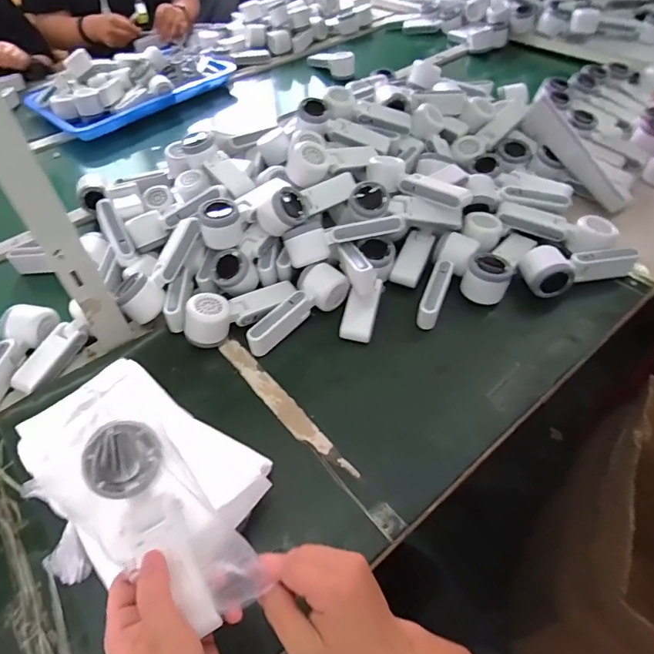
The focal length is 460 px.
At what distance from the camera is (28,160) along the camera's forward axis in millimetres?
412

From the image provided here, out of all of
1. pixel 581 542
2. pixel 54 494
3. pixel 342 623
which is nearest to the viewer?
pixel 342 623

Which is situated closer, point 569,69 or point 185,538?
point 185,538

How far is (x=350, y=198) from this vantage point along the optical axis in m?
0.68

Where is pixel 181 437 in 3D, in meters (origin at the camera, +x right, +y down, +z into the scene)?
(-0.156, 0.117, 0.485)

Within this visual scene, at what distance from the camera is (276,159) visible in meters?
0.79

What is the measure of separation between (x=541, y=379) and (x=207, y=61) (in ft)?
3.81

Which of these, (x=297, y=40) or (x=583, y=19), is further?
(x=297, y=40)

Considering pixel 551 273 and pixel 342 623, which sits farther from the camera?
pixel 551 273

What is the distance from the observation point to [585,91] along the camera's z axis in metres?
0.94

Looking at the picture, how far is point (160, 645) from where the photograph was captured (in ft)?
1.00

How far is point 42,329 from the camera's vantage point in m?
0.61

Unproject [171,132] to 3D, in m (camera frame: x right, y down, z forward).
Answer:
(-0.397, -0.496, 1.123)

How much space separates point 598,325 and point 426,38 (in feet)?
3.66

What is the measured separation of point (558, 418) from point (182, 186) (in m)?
1.18

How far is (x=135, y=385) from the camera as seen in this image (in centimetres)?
52.4

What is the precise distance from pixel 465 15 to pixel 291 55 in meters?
0.51

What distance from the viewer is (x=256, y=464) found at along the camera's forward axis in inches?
19.00

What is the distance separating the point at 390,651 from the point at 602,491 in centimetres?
55.6

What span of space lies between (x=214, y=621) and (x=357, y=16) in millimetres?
1548

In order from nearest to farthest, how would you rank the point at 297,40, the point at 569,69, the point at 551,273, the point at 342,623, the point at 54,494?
1. the point at 342,623
2. the point at 54,494
3. the point at 551,273
4. the point at 569,69
5. the point at 297,40

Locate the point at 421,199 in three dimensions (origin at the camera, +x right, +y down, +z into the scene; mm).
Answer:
(140, -192, 683)

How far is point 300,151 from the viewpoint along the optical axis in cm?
67.1
